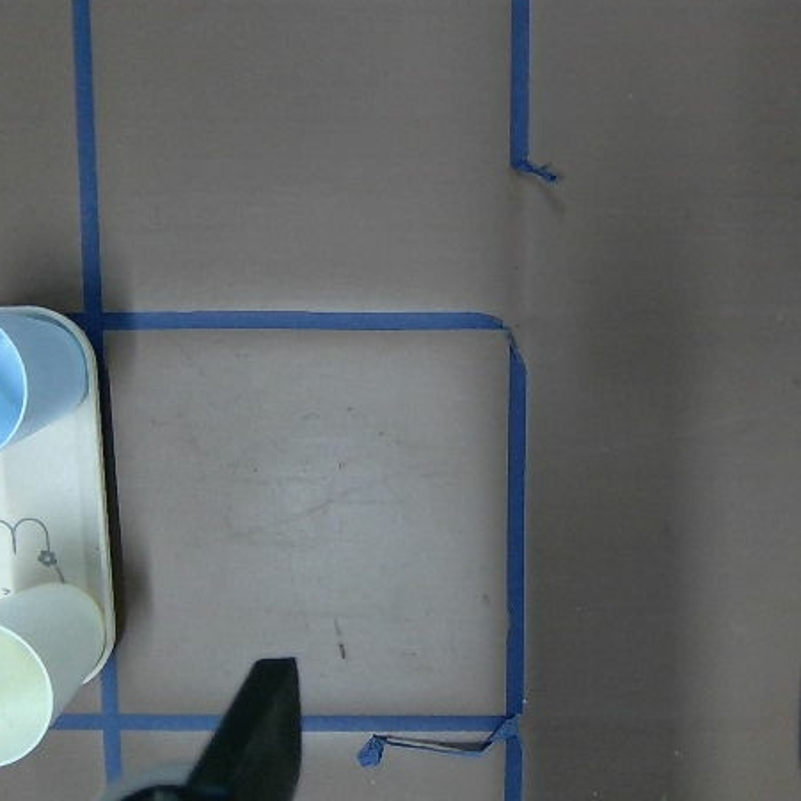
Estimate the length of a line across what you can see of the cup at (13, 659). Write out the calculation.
True size ≈ 8.2 cm
Edges: (13, 594), (13, 761)
Size in the image = 761 - 594 = 167 px
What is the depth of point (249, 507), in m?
0.48
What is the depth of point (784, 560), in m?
0.48
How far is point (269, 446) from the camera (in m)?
0.47
